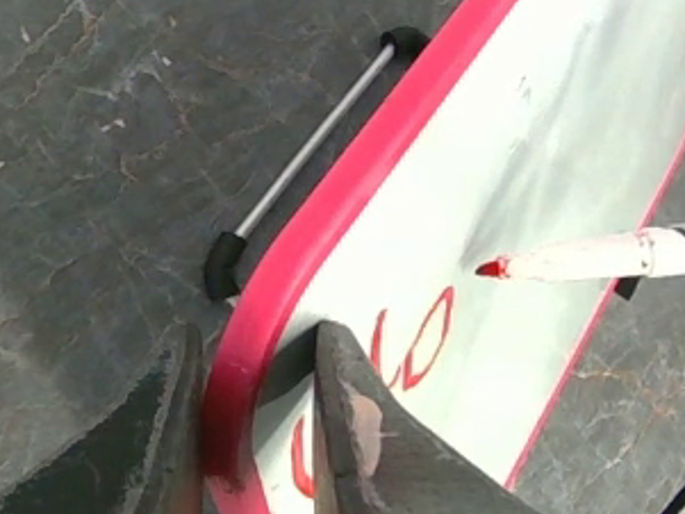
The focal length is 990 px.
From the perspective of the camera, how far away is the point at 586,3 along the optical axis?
0.672 feet

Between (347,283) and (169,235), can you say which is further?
(169,235)

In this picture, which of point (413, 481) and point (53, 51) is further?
point (53, 51)

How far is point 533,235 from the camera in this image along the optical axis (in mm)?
250

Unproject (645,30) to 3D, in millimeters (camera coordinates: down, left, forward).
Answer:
(-61, -81, 270)

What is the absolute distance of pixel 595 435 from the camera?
18.88 inches

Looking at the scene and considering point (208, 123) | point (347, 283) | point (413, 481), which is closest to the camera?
point (413, 481)

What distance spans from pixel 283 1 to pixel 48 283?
15.2 centimetres

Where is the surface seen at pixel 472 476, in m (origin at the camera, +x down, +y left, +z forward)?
(0.020, -0.012, 0.091)

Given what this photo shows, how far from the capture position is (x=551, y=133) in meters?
0.22

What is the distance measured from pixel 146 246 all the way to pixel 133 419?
0.805ft

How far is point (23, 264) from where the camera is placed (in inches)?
12.37

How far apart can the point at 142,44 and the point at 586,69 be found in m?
0.18

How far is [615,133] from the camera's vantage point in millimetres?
296

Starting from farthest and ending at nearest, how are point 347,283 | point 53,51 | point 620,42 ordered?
point 53,51
point 620,42
point 347,283

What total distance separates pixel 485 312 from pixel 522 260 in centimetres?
4.1

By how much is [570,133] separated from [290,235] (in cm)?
12.9

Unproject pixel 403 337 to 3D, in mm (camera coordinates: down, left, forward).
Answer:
(15, -11, 185)

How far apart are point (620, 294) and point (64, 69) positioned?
30.1 centimetres

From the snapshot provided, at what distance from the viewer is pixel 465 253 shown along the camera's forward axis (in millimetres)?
201

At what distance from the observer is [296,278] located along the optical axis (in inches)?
5.16

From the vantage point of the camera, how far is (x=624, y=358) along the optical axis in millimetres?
499
